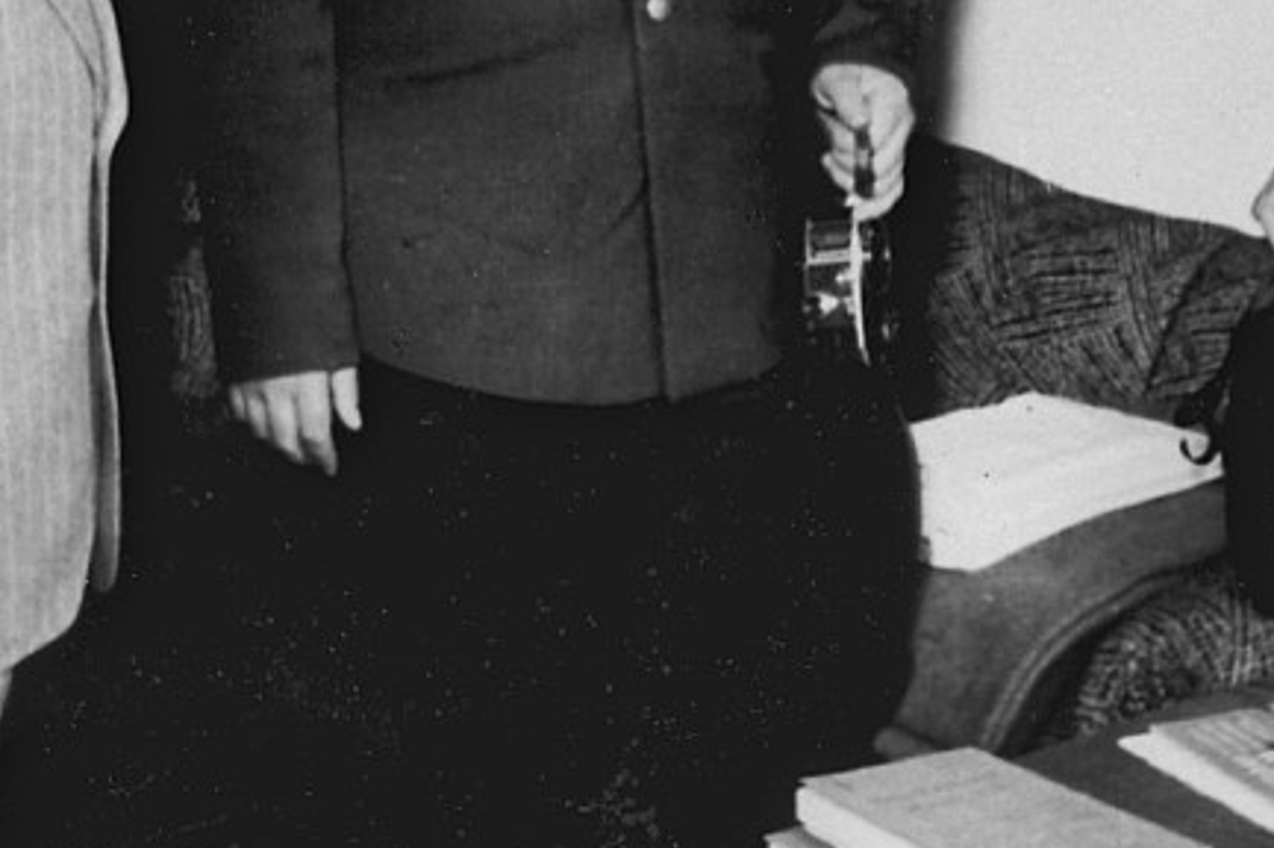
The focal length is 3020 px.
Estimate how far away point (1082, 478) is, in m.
3.191
